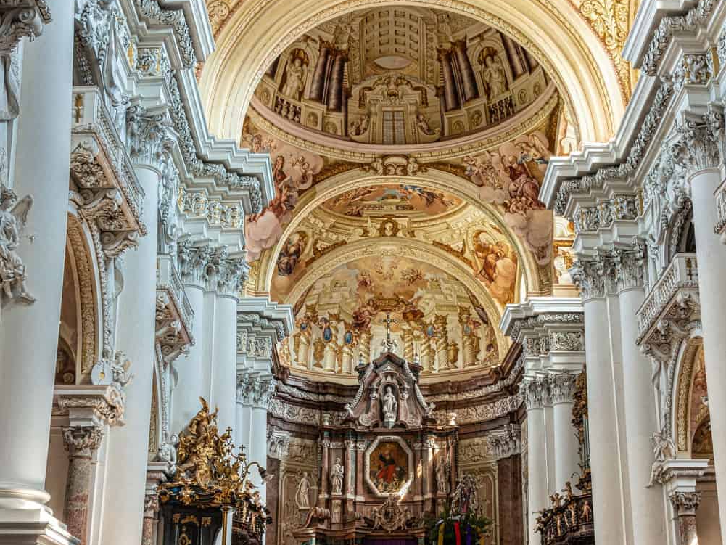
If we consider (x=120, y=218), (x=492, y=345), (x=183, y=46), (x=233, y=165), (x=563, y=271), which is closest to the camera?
(x=120, y=218)

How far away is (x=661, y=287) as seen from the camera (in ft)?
63.1

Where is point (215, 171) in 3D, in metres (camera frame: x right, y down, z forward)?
(-2.68, -1.83, 22.29)

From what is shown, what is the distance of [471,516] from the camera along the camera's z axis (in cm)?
2195

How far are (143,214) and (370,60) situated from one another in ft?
51.5

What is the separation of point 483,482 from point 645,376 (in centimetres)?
1511

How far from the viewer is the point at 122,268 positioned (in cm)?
1605

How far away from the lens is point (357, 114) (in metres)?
32.0

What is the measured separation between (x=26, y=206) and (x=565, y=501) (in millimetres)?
16355

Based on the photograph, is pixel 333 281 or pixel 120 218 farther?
pixel 333 281

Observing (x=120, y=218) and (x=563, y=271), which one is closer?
(x=120, y=218)

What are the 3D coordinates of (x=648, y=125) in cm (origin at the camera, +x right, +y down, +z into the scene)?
(479, -247, 2023)

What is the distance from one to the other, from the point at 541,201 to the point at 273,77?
300 inches

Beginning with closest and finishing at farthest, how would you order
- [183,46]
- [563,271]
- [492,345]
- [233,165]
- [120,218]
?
[120,218] < [183,46] < [233,165] < [563,271] < [492,345]

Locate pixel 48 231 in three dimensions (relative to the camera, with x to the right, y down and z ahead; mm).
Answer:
(-2879, -374, 11339)

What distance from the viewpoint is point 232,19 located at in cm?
2335

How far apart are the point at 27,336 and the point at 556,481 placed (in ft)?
62.2

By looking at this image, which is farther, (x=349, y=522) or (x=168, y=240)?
(x=349, y=522)

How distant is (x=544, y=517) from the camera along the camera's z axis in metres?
26.1

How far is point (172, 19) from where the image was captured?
17.7 meters

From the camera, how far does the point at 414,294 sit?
124ft

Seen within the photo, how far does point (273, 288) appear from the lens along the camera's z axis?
3459 centimetres

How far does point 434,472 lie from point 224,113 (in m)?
15.4
